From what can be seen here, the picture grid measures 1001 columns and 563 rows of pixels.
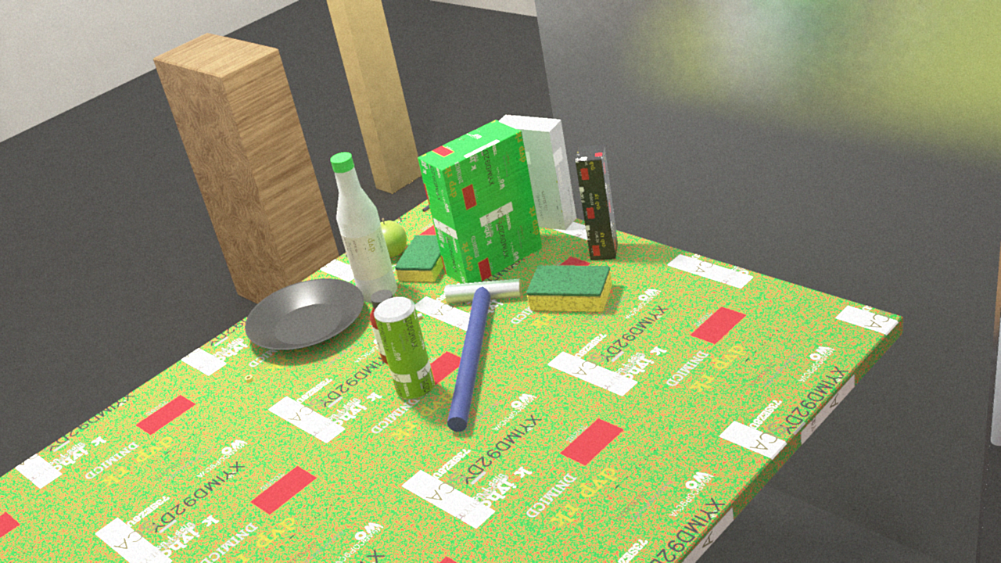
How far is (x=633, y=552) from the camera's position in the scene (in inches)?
47.76

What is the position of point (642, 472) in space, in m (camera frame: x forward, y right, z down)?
(1.311, 0.164, 0.221)

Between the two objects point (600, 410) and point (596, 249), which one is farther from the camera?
point (596, 249)

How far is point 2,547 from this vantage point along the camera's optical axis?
1395 millimetres

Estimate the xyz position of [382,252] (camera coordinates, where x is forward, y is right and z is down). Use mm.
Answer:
(1681, -175, -43)

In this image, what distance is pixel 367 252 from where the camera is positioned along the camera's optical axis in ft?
5.46

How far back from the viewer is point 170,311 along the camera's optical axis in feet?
10.66

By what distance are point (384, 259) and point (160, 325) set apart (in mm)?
1705

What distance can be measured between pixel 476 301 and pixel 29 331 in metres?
2.14

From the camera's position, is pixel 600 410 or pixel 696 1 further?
pixel 696 1

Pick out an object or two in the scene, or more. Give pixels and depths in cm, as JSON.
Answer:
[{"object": "can", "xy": [404, 348], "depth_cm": 144.9}]

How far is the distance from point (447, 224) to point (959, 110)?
73.4 cm

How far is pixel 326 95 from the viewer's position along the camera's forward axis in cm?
440.2

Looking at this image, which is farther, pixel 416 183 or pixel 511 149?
pixel 416 183

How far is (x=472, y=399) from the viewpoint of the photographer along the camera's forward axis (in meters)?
1.48

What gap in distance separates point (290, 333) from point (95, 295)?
1.95m

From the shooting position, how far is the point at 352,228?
1643 millimetres

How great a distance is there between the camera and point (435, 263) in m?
1.74
